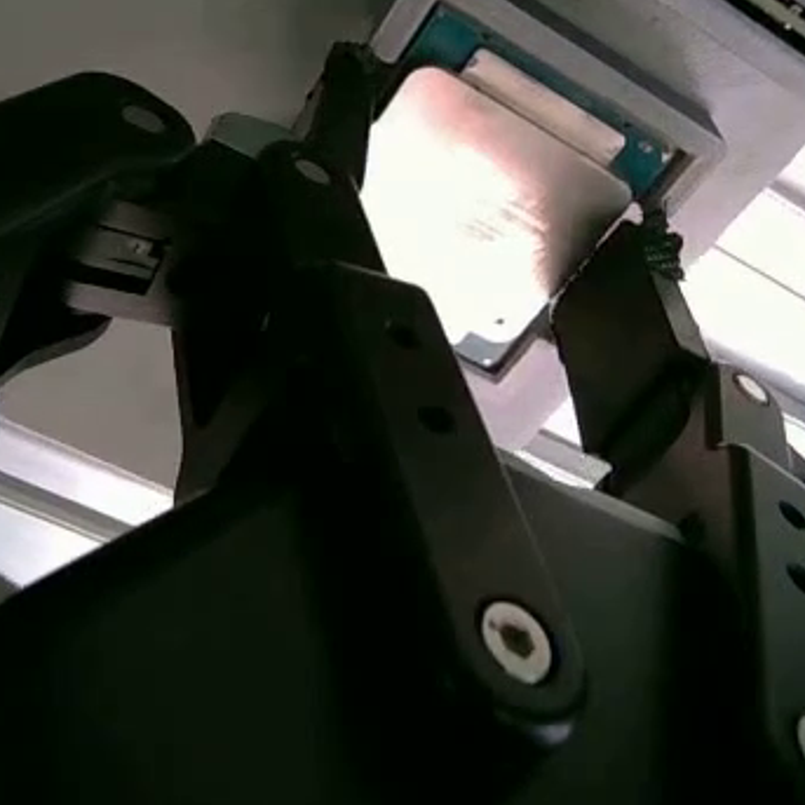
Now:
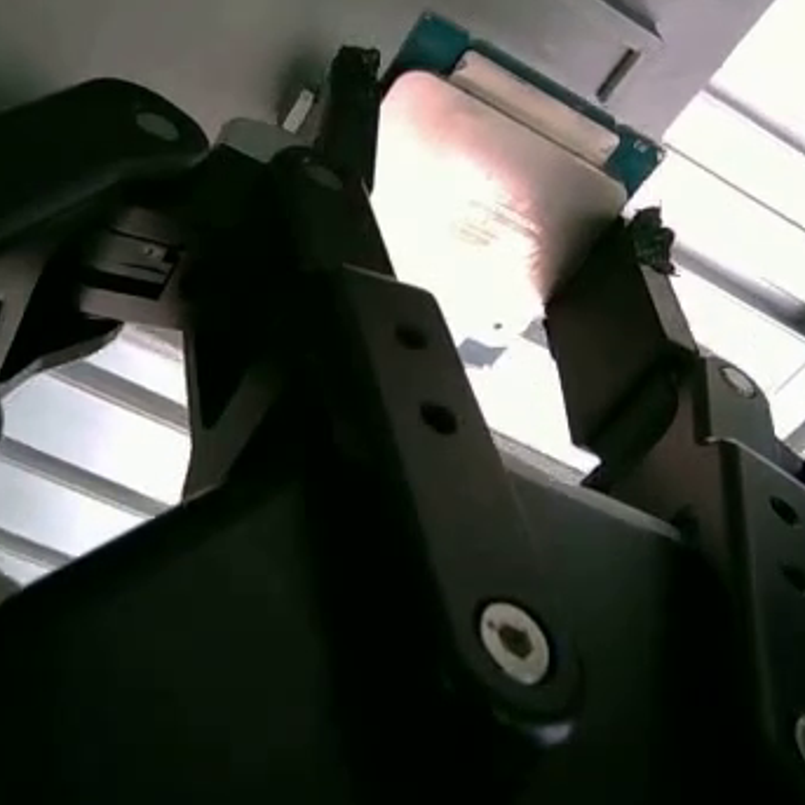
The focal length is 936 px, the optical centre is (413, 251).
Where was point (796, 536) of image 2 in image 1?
on the gripper
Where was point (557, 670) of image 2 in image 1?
on the gripper
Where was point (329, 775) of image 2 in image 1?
on the gripper
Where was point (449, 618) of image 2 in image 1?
on the gripper
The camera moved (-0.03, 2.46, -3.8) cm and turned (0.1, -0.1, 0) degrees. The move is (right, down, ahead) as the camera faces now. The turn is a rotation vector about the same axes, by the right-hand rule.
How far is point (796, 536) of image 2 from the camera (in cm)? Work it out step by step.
In image 1: it moves with the camera, so can't triangulate
Estimated depth ≈ 9.0 cm
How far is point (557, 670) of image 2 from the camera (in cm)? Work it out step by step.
In image 1: it moves with the camera, so can't triangulate
Estimated depth ≈ 6.2 cm
